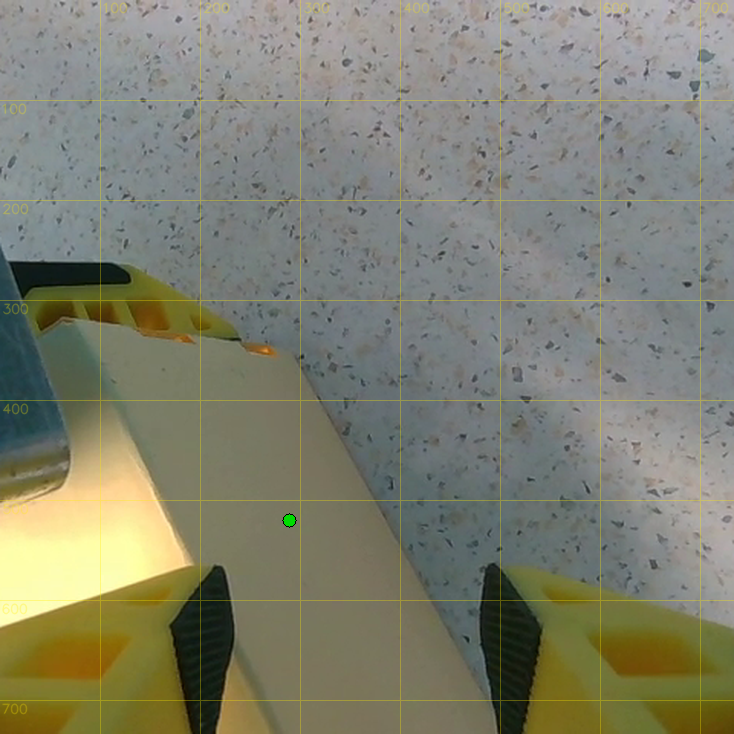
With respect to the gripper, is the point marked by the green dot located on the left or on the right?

left

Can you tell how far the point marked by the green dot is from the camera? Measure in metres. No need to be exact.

0.14

